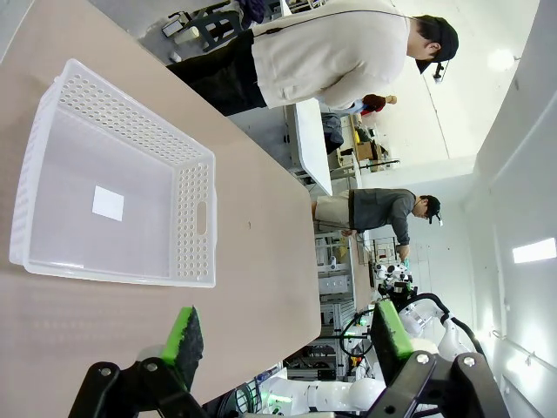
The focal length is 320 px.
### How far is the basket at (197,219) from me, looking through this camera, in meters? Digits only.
0.467

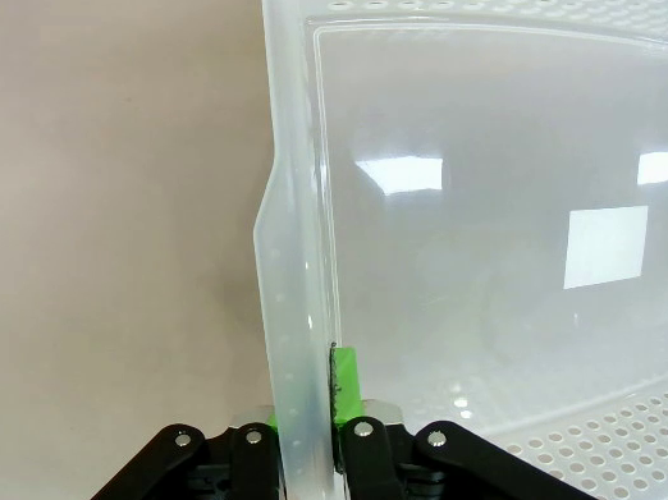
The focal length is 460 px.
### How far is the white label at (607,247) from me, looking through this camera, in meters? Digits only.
0.212

